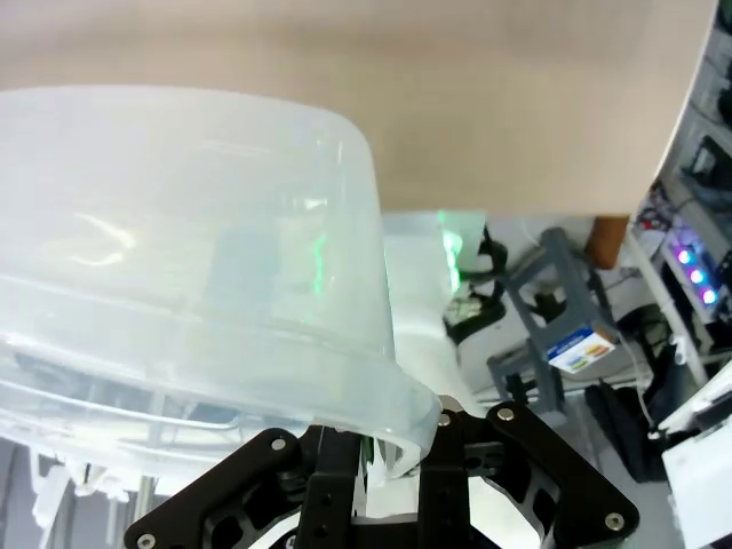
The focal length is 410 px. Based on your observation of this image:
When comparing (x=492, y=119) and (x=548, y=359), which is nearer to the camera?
(x=492, y=119)

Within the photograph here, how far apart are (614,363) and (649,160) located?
2137 mm

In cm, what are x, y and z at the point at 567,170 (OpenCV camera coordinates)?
(14.5, -8.1, 26.8)

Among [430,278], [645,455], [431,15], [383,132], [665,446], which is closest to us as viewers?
[431,15]

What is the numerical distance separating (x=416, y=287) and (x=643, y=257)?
4.723 ft

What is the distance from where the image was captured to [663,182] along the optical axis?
4.153ft

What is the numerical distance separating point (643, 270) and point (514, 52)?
1527 mm

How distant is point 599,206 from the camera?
0.29 metres

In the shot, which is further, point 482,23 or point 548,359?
point 548,359

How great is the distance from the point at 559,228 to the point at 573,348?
496 millimetres

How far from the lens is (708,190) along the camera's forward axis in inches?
41.70

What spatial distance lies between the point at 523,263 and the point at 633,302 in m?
0.75

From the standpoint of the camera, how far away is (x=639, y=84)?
0.21 m

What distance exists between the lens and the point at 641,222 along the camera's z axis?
143.6cm

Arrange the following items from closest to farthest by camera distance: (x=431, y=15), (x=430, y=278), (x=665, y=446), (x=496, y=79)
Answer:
(x=431, y=15) → (x=496, y=79) → (x=430, y=278) → (x=665, y=446)

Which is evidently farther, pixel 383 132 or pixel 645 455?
pixel 645 455

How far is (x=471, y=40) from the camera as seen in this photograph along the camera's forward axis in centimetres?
19.8

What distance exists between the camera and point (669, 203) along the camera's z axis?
4.292ft

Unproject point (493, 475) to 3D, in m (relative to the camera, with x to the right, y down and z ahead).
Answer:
(0.038, 0.057, 0.111)

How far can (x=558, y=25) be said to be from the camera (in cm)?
18.8

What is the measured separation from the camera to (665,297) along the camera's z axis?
1.23 meters

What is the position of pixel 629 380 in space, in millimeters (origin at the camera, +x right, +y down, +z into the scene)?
(1547, 572, 2058)

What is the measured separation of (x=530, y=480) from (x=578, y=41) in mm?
233
